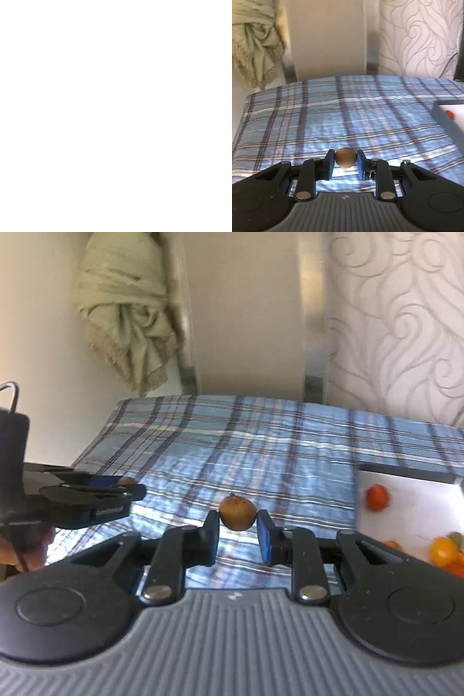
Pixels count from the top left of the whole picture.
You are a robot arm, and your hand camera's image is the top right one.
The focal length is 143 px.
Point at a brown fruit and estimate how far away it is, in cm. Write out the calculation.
Location: (345, 157)
Edges: (345, 147), (345, 168)
Span in pixels = 168 - 147 = 21 px
Physical span ≈ 2.2 cm
Depth = focal length × physical span / span in pixels = 143 × 2.2 / 21 = 15.0 cm
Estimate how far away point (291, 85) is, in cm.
42.5
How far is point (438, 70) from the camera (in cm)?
63.3
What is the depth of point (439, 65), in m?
0.61
